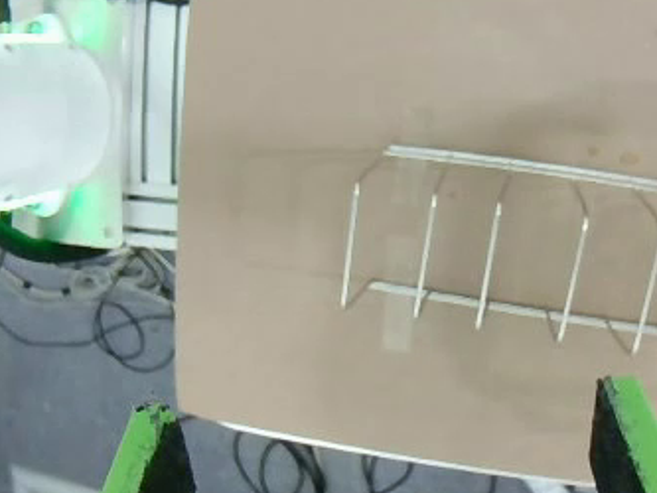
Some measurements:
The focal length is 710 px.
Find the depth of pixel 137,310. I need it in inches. 62.1 inches
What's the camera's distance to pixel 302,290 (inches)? 18.4 inches
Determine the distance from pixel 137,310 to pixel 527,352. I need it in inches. 50.1 inches
